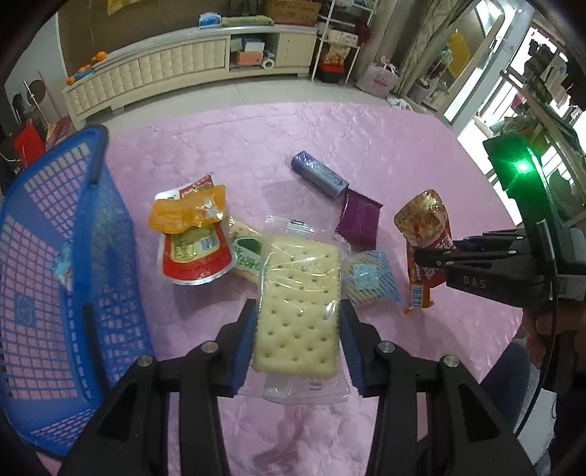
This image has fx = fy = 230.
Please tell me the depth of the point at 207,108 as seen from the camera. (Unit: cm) 93.3
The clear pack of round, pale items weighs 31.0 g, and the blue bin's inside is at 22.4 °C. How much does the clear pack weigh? The clear pack weighs 31.0 g.
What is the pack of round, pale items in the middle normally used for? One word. Eating
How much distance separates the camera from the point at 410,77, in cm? 123.8
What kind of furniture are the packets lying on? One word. Table
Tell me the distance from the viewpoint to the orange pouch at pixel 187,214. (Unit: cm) 20.0
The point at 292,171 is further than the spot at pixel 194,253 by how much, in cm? 8.7
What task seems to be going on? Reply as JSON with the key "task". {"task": "picking up packaged items from a table and putting them in a blue bin"}
